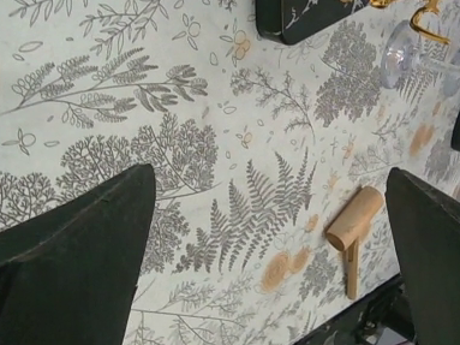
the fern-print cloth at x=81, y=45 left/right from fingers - Left 8.2 cm.
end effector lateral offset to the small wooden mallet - Right 7.5 cm.
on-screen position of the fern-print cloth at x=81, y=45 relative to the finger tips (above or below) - Above.
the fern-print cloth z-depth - 20.0 cm.
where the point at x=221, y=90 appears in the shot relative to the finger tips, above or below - Above.
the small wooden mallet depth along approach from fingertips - 13.8 cm.
